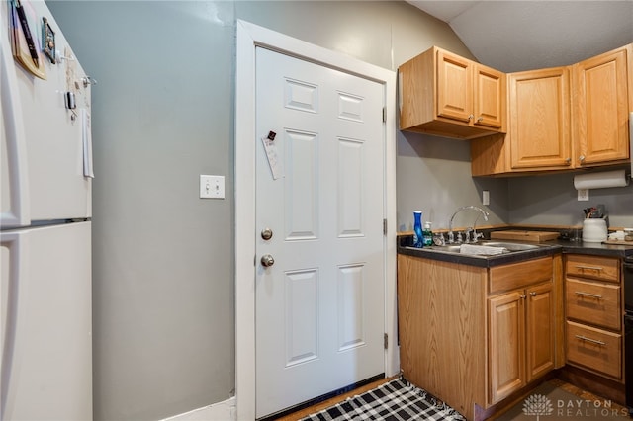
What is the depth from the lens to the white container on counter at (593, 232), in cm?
197.6
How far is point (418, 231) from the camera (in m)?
1.875
